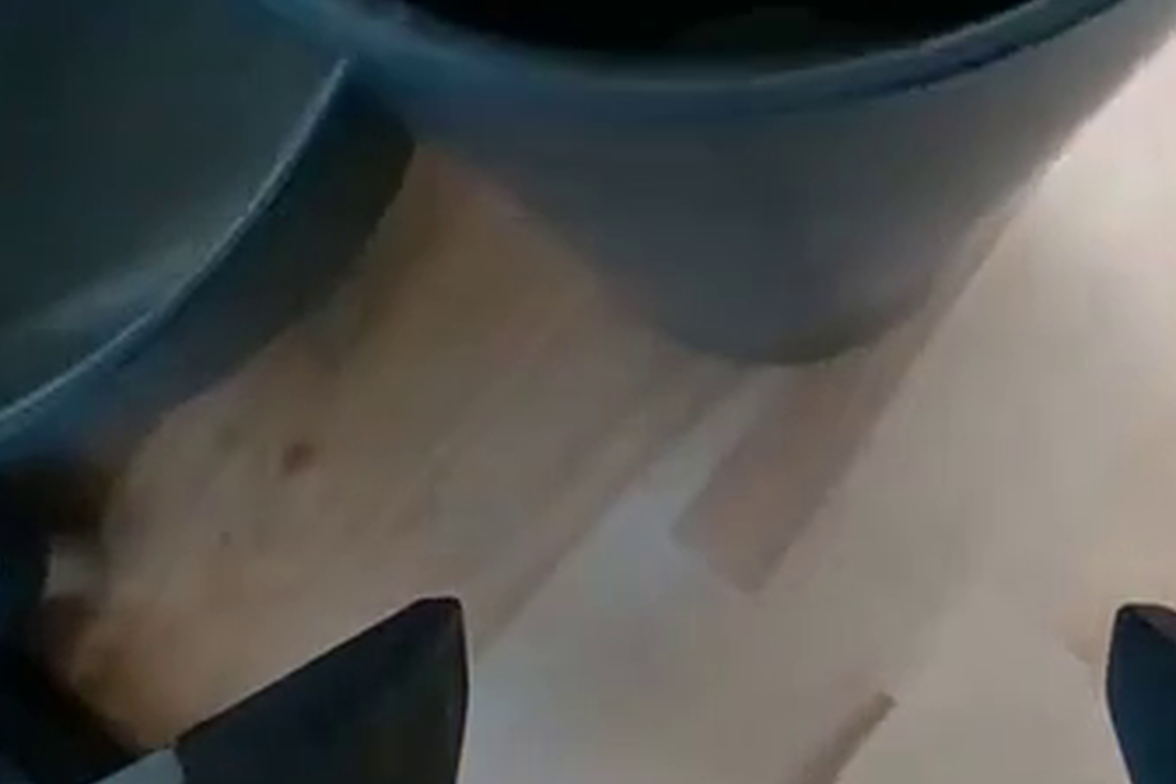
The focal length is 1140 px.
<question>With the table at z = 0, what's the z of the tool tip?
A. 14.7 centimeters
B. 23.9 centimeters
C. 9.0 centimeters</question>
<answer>C. 9.0 centimeters</answer>
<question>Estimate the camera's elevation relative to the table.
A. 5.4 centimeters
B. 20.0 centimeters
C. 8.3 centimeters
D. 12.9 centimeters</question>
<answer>B. 20.0 centimeters</answer>
